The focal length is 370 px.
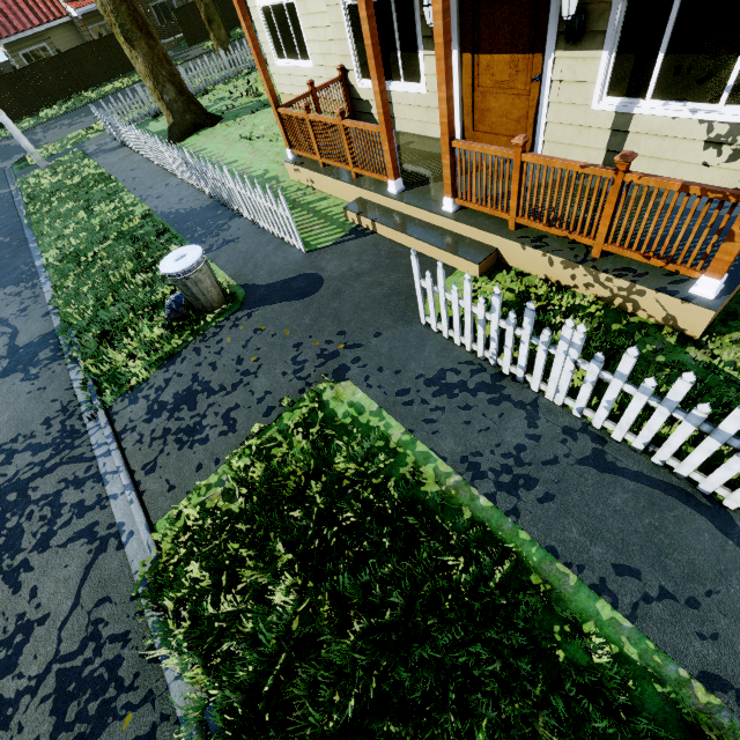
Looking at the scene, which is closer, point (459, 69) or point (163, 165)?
point (459, 69)

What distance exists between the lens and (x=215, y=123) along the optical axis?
492 inches

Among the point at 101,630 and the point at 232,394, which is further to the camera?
the point at 232,394

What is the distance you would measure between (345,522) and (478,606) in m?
1.33

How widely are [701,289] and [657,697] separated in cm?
335

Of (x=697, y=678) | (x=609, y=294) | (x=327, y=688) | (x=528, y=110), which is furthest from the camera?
(x=528, y=110)

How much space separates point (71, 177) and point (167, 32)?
90.2 ft

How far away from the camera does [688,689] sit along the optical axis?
2.34 m

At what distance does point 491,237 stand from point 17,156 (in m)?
23.6

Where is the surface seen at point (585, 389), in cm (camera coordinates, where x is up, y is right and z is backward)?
(-17, 190, -326)

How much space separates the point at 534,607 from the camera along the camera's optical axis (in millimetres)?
2773

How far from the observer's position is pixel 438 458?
3.64 metres

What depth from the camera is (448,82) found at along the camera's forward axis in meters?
4.23

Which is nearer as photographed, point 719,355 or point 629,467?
point 629,467

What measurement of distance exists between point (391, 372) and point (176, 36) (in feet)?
132

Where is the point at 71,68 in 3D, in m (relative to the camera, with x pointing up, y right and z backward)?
(19.87, -19.72, -24.41)

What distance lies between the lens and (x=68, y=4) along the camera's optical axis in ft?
84.5

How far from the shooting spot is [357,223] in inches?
259

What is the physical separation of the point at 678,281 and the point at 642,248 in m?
0.48

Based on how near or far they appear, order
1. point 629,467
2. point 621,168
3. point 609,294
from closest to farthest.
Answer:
point 629,467, point 621,168, point 609,294

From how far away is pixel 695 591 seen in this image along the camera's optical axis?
8.57ft

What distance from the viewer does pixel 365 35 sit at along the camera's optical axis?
462cm

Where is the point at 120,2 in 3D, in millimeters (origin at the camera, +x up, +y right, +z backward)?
(10170, -6903, -10250)
